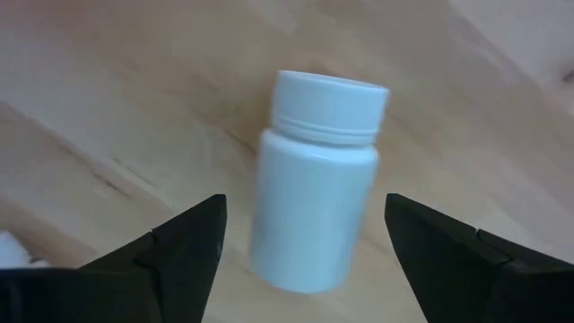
1. The pill bottle — how wide is it in reality?
(a) 3.7 cm
(b) 2.6 cm
(c) 1.9 cm
a
2. Actual length of the pill bottle, please.
(a) 10.5 cm
(b) 7.0 cm
b
3. Along the viewing direction, how far away is the pill bottle?
(a) 8.8 cm
(b) 5.1 cm
(c) 2.9 cm
(d) 1.7 cm
a
